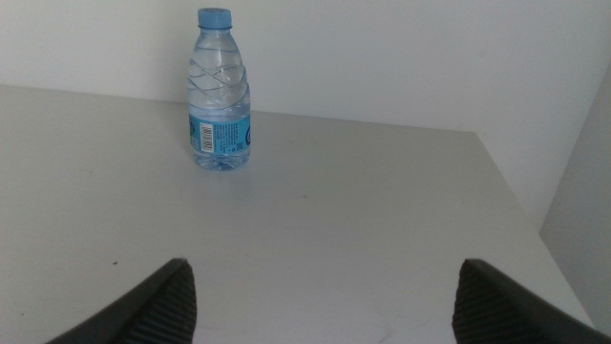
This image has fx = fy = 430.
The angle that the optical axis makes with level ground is 28 deg.
